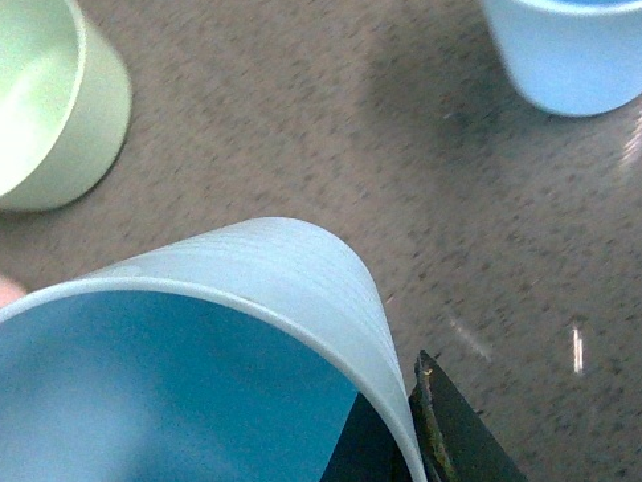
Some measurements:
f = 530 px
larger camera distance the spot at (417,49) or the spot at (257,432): spot at (417,49)
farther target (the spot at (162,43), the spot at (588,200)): spot at (162,43)
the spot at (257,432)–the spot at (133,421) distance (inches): 1.3
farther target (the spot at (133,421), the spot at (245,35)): spot at (245,35)
